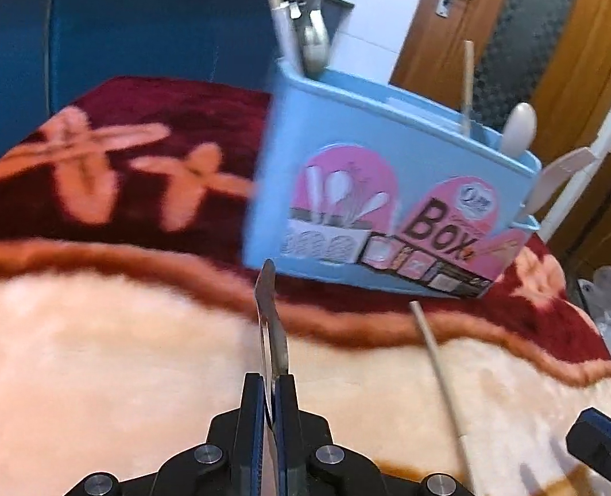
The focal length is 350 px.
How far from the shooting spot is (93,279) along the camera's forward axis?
154 millimetres

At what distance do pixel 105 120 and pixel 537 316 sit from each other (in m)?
0.418

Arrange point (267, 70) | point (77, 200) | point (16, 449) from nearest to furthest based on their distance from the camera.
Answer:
point (16, 449) → point (77, 200) → point (267, 70)

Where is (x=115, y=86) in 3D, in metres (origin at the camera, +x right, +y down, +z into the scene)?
(-0.218, -0.201, 0.349)

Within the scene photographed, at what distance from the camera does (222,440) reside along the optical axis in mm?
79

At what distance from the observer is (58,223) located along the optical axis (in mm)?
177

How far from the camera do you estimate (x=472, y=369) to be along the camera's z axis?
18.7cm

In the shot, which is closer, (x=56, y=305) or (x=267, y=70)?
(x=56, y=305)

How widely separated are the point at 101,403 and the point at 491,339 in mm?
230

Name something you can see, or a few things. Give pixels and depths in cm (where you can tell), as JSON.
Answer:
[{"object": "wooden door", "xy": [539, 14]}, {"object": "metal spoon", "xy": [270, 324]}, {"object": "light blue utensil box", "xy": [372, 209], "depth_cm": 17.6}, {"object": "single pale chopstick", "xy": [444, 387], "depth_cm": 17.0}]

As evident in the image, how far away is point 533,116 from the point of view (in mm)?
213

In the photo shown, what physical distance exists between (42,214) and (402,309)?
0.231m

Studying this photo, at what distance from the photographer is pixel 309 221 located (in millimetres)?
180

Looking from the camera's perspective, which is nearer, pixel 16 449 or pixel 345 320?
pixel 16 449

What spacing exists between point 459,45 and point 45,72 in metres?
1.307

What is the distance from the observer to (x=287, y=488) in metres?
0.065

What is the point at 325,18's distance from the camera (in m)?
1.191

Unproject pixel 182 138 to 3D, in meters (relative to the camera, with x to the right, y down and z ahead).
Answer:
(-0.103, -0.097, 0.285)
